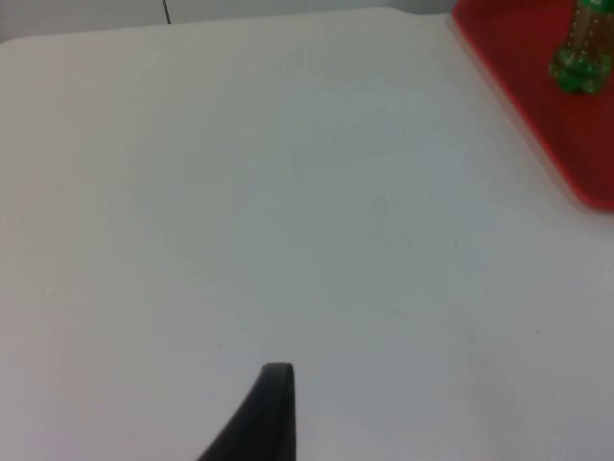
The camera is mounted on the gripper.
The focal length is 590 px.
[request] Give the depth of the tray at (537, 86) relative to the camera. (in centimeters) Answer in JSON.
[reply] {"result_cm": 61.9}
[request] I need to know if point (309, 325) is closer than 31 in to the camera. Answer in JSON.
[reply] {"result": true}
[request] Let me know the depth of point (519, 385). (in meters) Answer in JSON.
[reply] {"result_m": 0.410}
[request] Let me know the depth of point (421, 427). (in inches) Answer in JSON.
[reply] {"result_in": 15.4}
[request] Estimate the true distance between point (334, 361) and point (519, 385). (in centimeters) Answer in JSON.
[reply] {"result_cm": 12.9}
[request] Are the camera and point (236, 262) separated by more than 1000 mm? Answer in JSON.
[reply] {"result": false}
